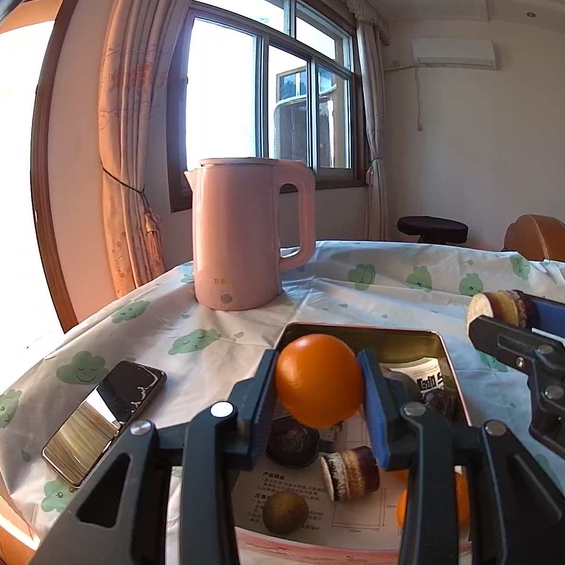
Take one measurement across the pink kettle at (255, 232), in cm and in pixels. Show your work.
Actual size ≈ 18.0 cm
Opposite edges: (192, 236), (315, 230)
Size in pixels = sqrt((315 - 192)^2 + (236 - 230)^2) = 123 px
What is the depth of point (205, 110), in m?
1.014
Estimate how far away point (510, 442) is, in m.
0.054
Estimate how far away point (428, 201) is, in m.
2.338
